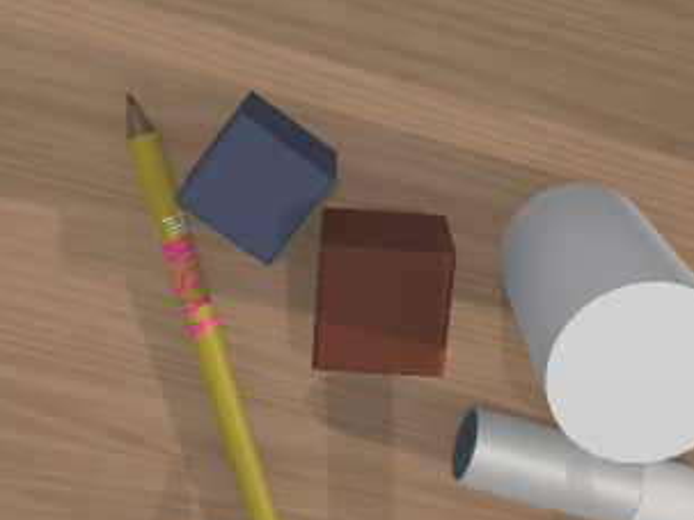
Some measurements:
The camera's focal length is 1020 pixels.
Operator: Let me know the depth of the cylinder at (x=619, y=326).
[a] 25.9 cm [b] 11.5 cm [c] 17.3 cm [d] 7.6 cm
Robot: c
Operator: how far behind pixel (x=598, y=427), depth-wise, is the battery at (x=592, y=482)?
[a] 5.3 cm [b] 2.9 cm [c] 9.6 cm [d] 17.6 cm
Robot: a
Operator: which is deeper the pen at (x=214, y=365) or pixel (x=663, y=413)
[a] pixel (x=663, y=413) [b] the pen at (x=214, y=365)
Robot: b
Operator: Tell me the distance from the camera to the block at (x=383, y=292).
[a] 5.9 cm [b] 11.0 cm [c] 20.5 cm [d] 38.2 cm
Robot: c
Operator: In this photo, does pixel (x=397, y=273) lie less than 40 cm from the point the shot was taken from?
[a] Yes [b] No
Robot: a
